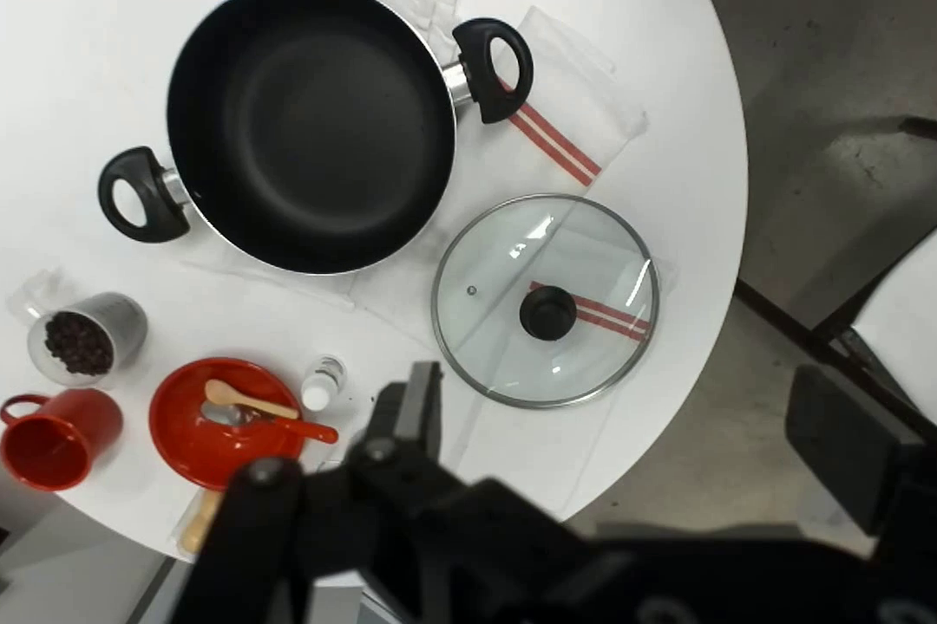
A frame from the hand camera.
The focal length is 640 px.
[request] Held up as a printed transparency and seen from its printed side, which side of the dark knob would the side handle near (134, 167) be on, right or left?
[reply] left
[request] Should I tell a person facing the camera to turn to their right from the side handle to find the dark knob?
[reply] no
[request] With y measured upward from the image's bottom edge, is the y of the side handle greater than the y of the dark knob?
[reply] yes
